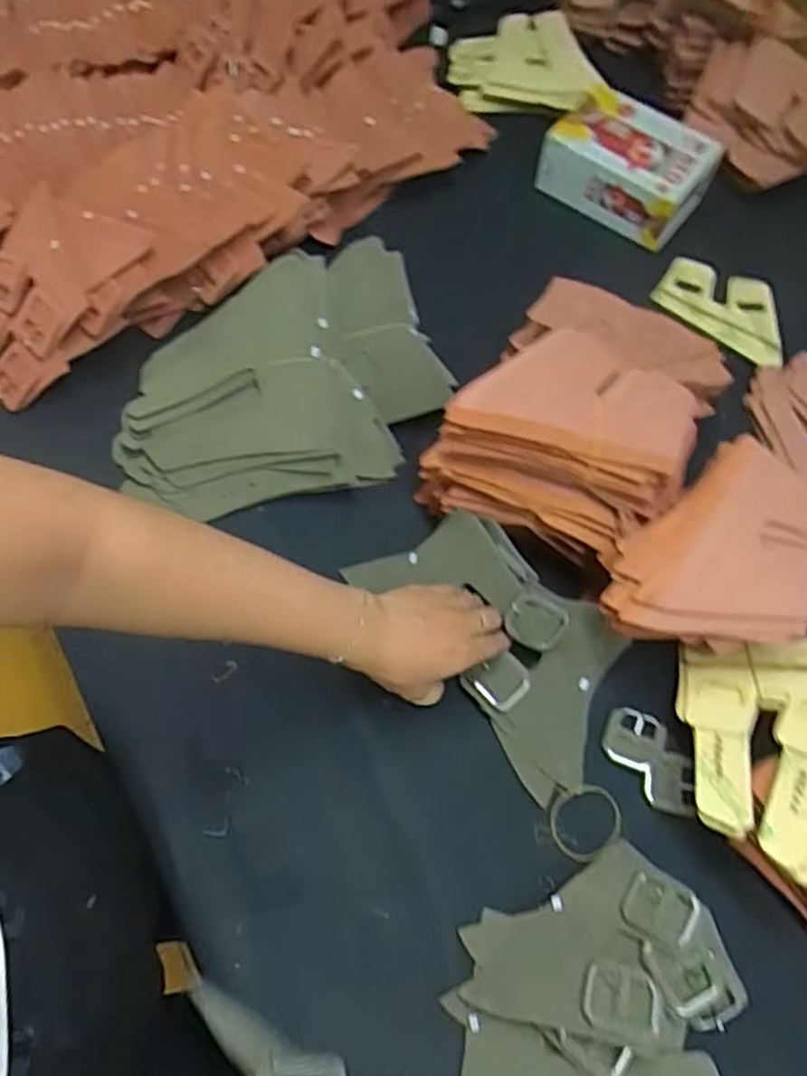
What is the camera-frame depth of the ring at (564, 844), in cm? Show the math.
Opposite edges: (584, 783), (584, 865)
Physical size across the line of sight ≈ 6.2 cm
Size in pixels = 865 − 783 = 82 px
Focal length ≈ 720 px
Depth = focal length × physical size ÷ size in pixels = 720 × 6.2 ÷ 82 = 54.4 cm
